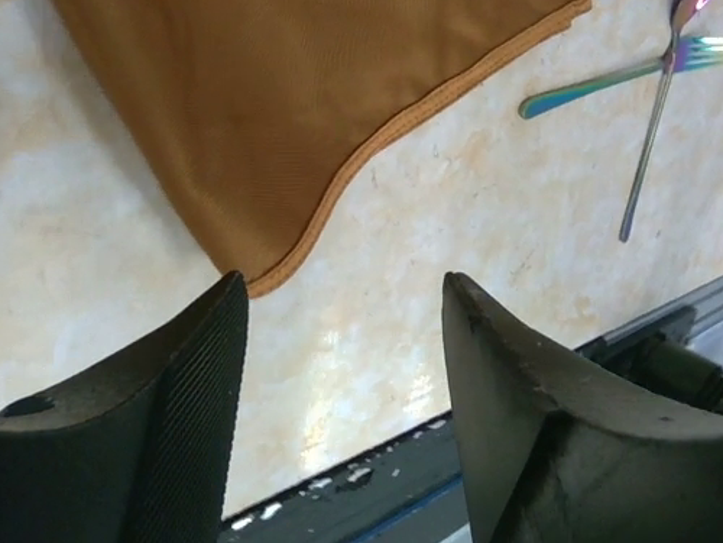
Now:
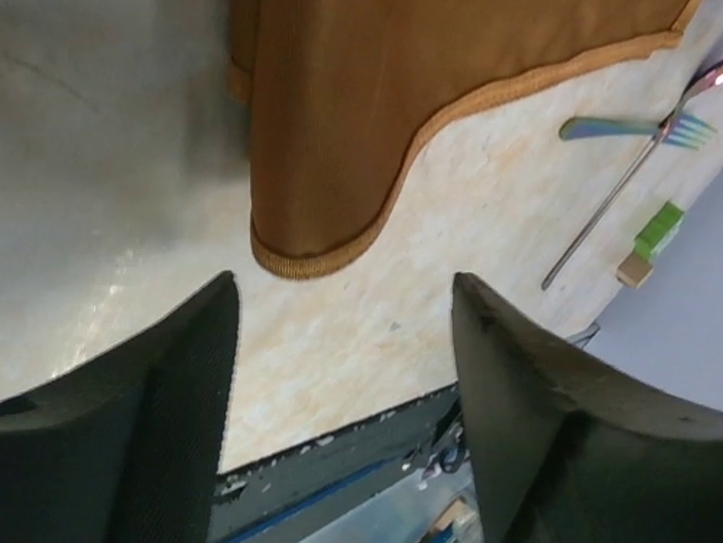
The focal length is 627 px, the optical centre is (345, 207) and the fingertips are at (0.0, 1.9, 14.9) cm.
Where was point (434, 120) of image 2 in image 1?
[354, 158]
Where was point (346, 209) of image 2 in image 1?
[274, 245]
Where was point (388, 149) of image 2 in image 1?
[307, 193]
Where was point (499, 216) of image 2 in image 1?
[503, 197]
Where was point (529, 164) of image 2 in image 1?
[504, 148]
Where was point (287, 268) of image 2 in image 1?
[250, 290]
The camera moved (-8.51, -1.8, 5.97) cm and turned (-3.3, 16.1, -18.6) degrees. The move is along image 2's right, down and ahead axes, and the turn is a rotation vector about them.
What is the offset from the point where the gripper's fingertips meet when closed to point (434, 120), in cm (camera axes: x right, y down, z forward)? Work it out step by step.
Same point in image 1: (354, 158)
Lens distortion: small
Corrected for the turn = (354, 158) rotated by (3.3, -16.1, 18.6) degrees = (199, 96)
Parallax in x = 199 - 434 = -235 px
Pixels from centre = 199 - 345 = -146 px
Depth = (focal length · move right - pixels from centre · move ahead) / parallax = (627 · (-8.51) - (-146) · 5.97) / (-235) = (-5335.77 - (-871.62)) / (-235) = -4464.15 / (-235) = 19.0 cm
Right of the camera = (x - centre x) · depth / focal length = (434 - 345) · 19.0 / 627 = 2.7 cm
Down from the camera = (y - centre y) · depth / focal length = (120 - 207) · 19.0 / 627 = -2.6 cm
From the fingertips = (right, down, depth) - fingertips = (2.7, -2.6, 19.0) - (0.0, 1.9, 14.9) = (2.7, -4.5, 4.1) cm
Between the fingers? no
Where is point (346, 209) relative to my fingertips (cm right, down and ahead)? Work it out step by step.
Same point in image 1: (274, 245)
Lens distortion: small
Corrected for the turn = (274, 245) rotated by (3.3, -16.1, 18.6) degrees = (85, 154)
Parallax in x = 85 - 346 = -261 px
Pixels from centre = 85 - 345 = -260 px
Depth = (focal length · move right - pixels from centre · move ahead) / parallax = (627 · (-8.51) - (-260) · 5.97) / (-261) = (-5335.77 - (-1552.2)) / (-261) = -3783.57 / (-261) = 14.5 cm
Right of the camera = (x - centre x) · depth / focal length = (346 - 345) · 14.5 / 627 = 0.0 cm
Down from the camera = (y - centre y) · depth / focal length = (209 - 207) · 14.5 / 627 = 0.0 cm
From the fingertips = (right, down, depth) - fingertips = (0.0, 0.0, 14.5) - (0.0, 1.9, 14.9) = (0.0, -1.9, -0.4) cm
Between the fingers? maybe
